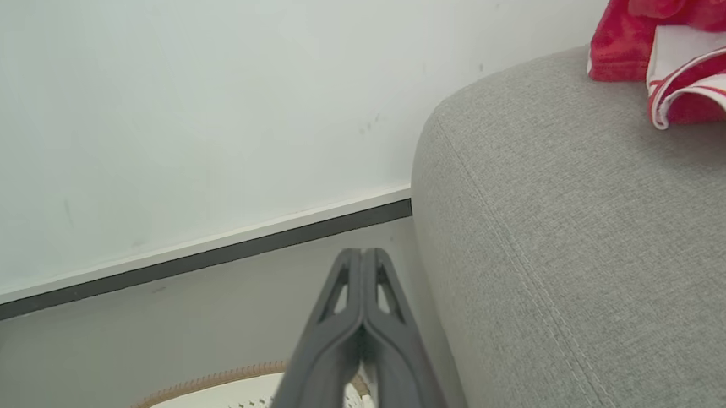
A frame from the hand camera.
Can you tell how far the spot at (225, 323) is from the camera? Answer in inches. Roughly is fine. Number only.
28
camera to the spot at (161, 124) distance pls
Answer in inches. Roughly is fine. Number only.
27
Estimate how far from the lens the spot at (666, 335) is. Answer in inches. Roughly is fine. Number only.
7
